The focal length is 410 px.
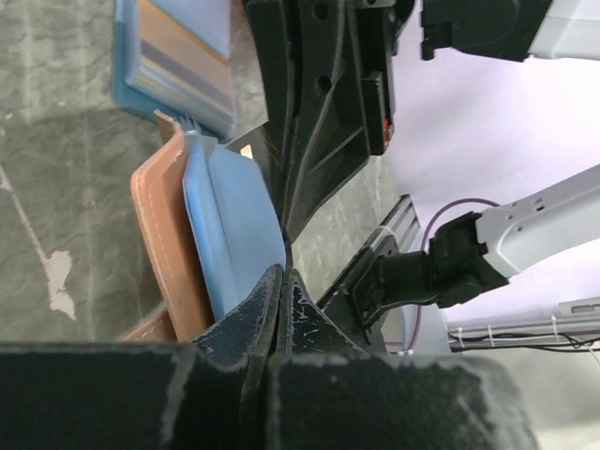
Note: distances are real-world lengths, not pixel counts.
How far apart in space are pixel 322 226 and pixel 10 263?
0.301m

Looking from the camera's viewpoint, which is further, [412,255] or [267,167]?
[412,255]

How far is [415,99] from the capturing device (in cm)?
70.9

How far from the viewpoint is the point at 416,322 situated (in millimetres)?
624

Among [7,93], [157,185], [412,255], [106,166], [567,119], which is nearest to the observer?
[157,185]

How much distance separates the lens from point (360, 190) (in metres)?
0.556

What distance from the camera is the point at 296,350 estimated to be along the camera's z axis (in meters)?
0.076

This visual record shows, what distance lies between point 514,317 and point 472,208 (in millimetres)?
225

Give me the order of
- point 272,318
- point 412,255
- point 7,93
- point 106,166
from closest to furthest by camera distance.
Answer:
point 272,318
point 7,93
point 106,166
point 412,255

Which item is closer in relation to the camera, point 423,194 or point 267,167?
point 267,167

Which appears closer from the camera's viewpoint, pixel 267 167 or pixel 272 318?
pixel 272 318

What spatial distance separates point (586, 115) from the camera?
613 millimetres

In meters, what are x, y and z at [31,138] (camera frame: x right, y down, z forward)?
(-0.129, -0.042, 0.193)

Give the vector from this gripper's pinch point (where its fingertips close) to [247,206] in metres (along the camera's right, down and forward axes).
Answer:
(-0.015, -0.025, 0.008)

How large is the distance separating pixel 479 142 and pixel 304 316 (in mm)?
687

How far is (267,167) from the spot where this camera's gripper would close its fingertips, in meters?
0.070

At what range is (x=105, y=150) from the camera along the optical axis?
0.742ft

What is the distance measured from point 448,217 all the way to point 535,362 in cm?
47.9

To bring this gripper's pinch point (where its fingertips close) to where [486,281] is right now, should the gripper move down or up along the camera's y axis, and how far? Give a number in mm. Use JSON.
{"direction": "down", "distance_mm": 43}

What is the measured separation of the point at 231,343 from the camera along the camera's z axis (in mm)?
79

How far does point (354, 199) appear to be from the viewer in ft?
1.742

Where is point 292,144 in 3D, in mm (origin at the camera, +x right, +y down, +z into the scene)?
(-4, -41, 208)

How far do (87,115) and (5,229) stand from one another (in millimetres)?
78

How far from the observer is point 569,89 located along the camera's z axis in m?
0.611

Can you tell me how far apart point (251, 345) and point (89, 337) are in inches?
6.02

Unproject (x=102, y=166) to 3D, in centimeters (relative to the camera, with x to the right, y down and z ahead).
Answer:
(-10.9, -3.2, 22.2)

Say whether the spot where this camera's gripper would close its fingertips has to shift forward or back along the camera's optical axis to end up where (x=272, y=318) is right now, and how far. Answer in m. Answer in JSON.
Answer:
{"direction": "back", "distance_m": 0.054}
